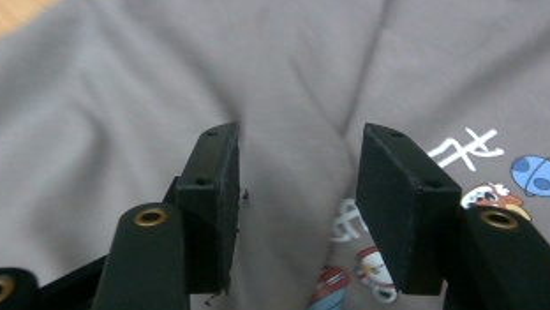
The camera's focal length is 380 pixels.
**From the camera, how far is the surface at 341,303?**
129 millimetres

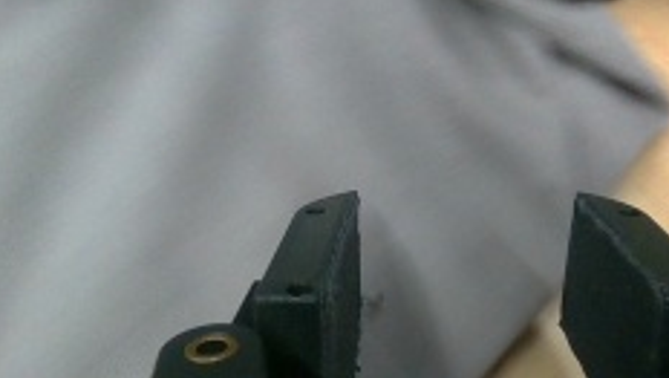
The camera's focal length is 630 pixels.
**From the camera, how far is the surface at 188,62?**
151 millimetres

